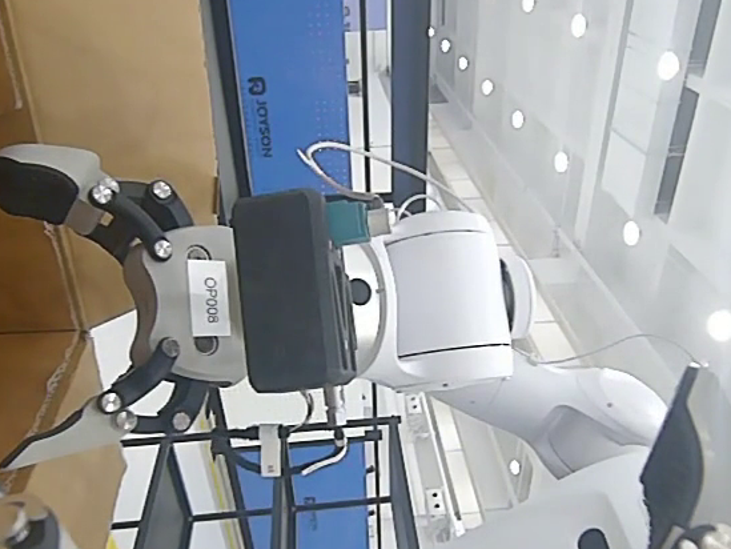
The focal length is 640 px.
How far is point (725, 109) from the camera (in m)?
4.51
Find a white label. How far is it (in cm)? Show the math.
Pixel: (207, 277)
Edges: (207, 260), (211, 335)
Span in the image = sqrt((211 - 207)^2 + (335 - 260)^2) = 75 px
Actual span ≈ 3.4 cm
Distance from the camera = focal length * actual span / span in the image = 640 * 3.4 / 75 = 29.0 cm
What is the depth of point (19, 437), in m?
0.31
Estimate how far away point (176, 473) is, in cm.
191.2
